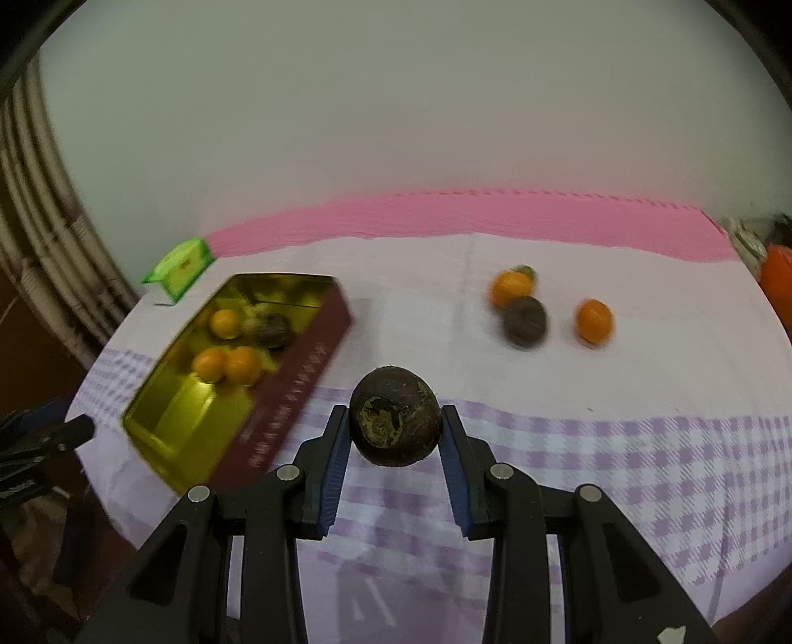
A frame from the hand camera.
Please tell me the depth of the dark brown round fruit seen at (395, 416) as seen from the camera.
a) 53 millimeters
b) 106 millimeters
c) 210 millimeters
b
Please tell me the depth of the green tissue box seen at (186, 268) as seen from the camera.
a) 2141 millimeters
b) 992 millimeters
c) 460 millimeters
c
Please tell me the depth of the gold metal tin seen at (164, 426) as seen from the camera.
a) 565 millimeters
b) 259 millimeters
b
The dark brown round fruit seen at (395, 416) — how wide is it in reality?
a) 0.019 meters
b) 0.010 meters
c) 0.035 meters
c
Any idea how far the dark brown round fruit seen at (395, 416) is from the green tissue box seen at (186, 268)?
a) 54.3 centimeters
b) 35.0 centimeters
a
